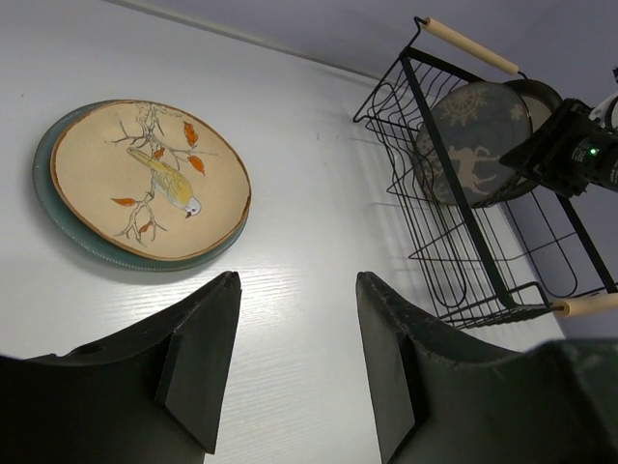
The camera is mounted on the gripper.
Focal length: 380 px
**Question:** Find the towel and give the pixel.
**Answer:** I can't see the towel here.

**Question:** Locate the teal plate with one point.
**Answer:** column 46, row 188

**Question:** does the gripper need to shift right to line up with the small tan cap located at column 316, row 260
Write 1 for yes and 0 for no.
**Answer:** This image doesn't seem to have a small tan cap in it.

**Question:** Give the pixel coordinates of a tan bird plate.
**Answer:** column 154, row 179

